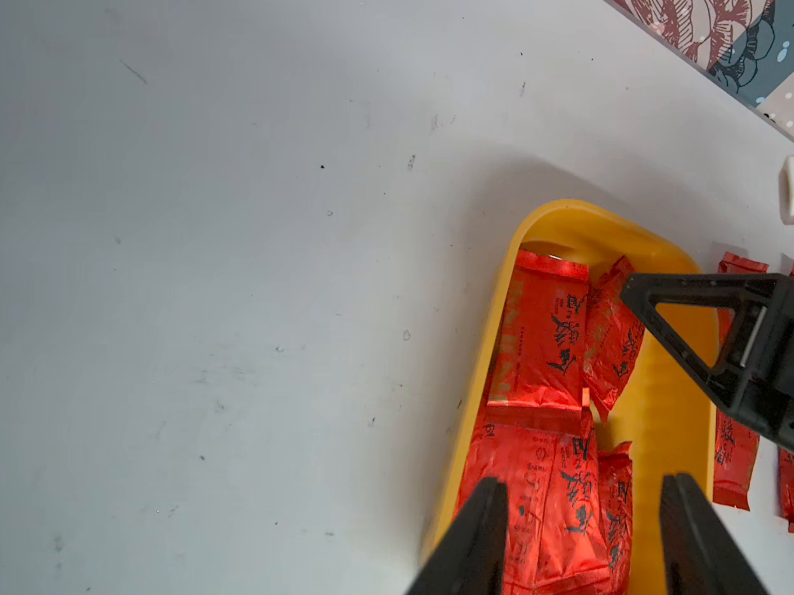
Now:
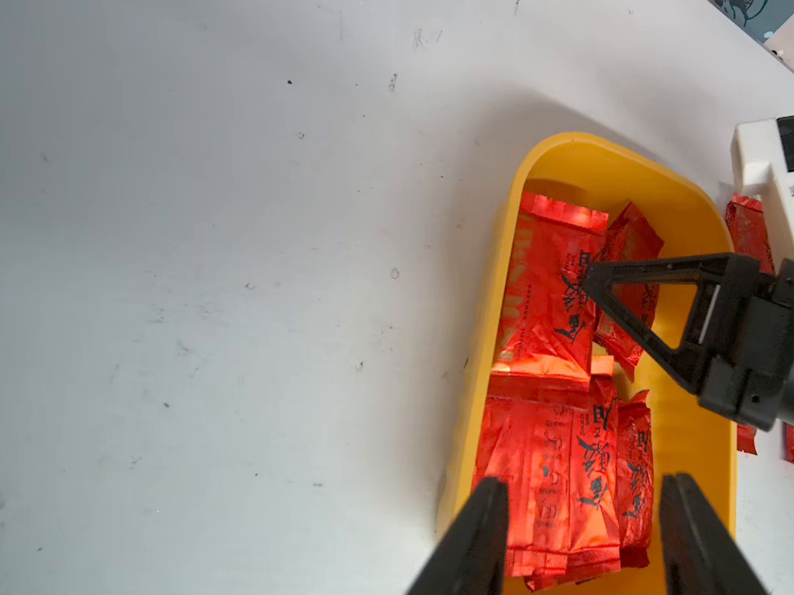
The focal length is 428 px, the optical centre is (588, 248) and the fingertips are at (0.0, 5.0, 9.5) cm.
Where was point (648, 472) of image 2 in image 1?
[627, 523]
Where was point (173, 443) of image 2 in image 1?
[205, 493]
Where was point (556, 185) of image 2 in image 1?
[549, 246]
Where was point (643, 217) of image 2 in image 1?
[632, 269]
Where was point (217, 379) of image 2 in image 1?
[246, 434]
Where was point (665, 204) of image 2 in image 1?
[652, 260]
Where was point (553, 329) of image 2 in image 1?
[546, 362]
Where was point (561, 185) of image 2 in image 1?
[554, 246]
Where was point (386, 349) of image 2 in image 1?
[396, 406]
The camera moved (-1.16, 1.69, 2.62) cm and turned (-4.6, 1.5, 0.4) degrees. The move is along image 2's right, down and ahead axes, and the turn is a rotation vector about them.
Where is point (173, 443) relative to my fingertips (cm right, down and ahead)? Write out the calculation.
Match in image 1: (205, 493)
Lens distortion: small
With the camera's turn undone = (205, 493) rotated by (4.6, -1.5, -0.4) degrees = (203, 457)
Shift in x = 203 − 173 = 30 px
Pixels from centre = 203 − 588 = -385 px
Depth = (focal length × move right − pixels from centre × move ahead) / shift = (428 × (-1.16) − (-385) × 2.62) / 30 = (-496.48 − (-1008.7)) / 30 = 512.22 / 30 = 17.1 cm
Right of the camera ≈ -16.7 cm
Down from the camera ≈ 7.3 cm
Offset = (right, down, depth) − fingertips = (-16.7, 7.3, 17.1) − (0.0, 5.0, 9.5) = (-16.7, 2.3, 7.6) cm
Between the fingers? no
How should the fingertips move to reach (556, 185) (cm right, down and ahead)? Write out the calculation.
Match in image 1: (549, 246)
Lens distortion: small, but non-square pixels can throw off triangulation
Depth ≈ 28.1 cm
Right of the camera ≈ -2.1 cm
Down from the camera ≈ -3.9 cm
Offset = (right, down, depth) − fingertips = (-2.1, -3.9, 28.1) − (0.0, 5.0, 9.5) = (-2.1, -8.9, 18.6) cm
Between the fingers? no
